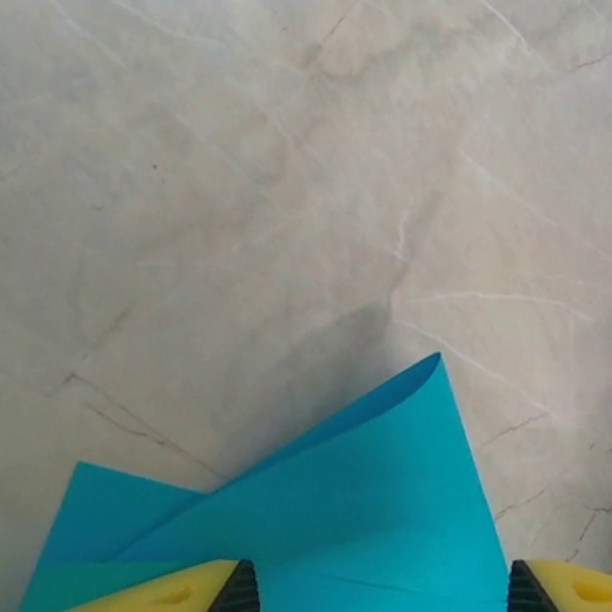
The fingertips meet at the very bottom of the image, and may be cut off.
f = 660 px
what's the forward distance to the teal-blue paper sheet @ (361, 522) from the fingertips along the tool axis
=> 0.019 m
